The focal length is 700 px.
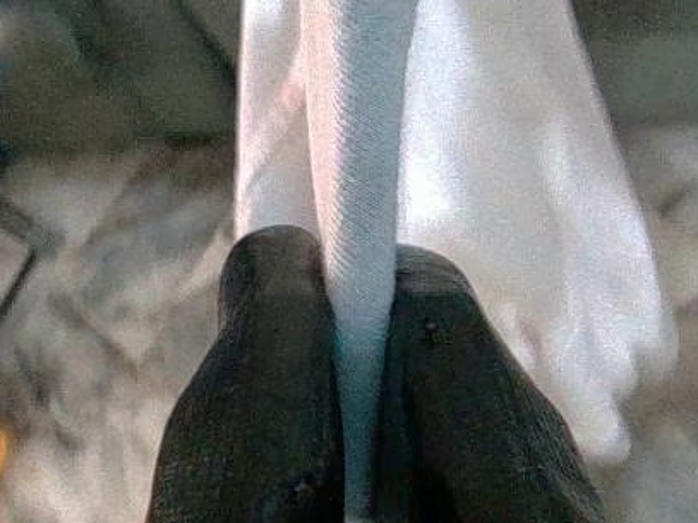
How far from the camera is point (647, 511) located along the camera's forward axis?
2.448 ft

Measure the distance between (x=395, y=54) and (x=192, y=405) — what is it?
0.037 m

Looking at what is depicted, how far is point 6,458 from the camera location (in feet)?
3.516

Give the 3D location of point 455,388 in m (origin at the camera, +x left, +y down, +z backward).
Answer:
(-0.010, 0.012, -0.065)

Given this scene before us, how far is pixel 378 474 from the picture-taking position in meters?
0.075

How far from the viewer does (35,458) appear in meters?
1.051

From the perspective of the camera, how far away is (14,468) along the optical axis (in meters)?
1.053

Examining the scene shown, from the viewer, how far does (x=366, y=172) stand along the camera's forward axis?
0.224 feet

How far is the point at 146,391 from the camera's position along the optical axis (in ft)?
3.432

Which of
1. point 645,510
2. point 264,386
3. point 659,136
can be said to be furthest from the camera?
point 659,136

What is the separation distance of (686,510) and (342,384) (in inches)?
30.77

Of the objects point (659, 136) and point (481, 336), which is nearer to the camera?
point (481, 336)

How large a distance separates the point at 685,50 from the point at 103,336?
943mm

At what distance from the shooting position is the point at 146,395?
3.418ft

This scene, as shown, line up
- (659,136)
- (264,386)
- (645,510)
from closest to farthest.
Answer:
1. (264,386)
2. (645,510)
3. (659,136)

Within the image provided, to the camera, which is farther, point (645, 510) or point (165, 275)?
point (165, 275)

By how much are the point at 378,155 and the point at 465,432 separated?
0.088ft

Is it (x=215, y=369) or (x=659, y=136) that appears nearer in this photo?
(x=215, y=369)

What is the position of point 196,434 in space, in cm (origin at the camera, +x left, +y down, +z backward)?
(1.3, 1.5, -6.0)

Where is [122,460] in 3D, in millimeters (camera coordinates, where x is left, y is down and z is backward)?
(328, 288, -991)

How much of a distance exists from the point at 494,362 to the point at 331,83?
1.21 inches

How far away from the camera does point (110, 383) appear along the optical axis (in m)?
1.080
